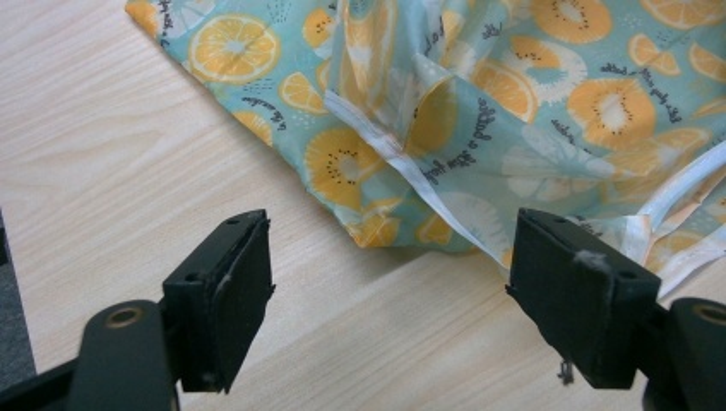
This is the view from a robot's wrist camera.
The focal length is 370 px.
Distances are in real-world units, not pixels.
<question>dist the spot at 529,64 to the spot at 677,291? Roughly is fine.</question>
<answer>approximately 13 cm</answer>
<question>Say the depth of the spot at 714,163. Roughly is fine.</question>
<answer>approximately 14 cm</answer>
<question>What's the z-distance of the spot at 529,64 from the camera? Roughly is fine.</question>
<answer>approximately 21 cm</answer>
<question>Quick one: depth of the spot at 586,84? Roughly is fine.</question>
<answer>approximately 20 cm</answer>
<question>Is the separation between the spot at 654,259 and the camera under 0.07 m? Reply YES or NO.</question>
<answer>NO</answer>
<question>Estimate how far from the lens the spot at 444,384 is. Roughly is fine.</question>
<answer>approximately 15 cm</answer>
